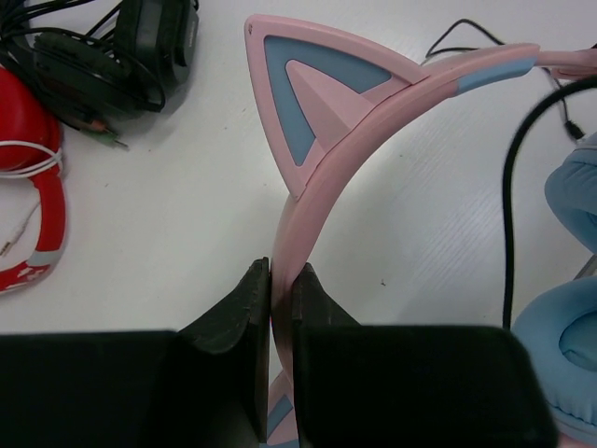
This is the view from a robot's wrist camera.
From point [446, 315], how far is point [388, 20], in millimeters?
290 millimeters

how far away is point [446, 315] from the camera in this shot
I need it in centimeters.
35.4 centimeters

